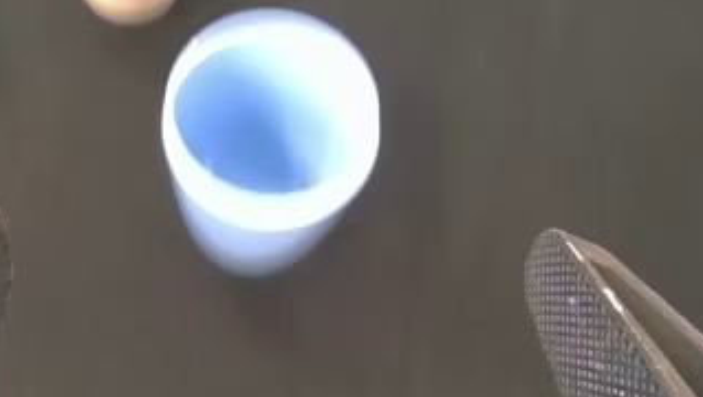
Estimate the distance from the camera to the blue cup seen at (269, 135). The photo places the blue cup seen at (269, 135) at a depth of 33 cm.
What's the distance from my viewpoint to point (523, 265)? The estimated depth of point (523, 265) from the camera is 37 cm.
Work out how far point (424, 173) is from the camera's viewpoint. Point (424, 173) lies at roughly 38 cm from the camera.
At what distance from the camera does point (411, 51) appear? The distance between the lens and point (411, 51) is 41 cm.
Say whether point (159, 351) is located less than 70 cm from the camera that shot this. yes
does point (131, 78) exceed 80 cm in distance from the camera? no
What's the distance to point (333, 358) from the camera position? The depth at point (333, 358) is 34 cm.
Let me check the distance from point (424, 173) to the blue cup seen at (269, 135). The real-world distance between point (424, 173) and the blue cup seen at (269, 135) is approximately 9 cm.
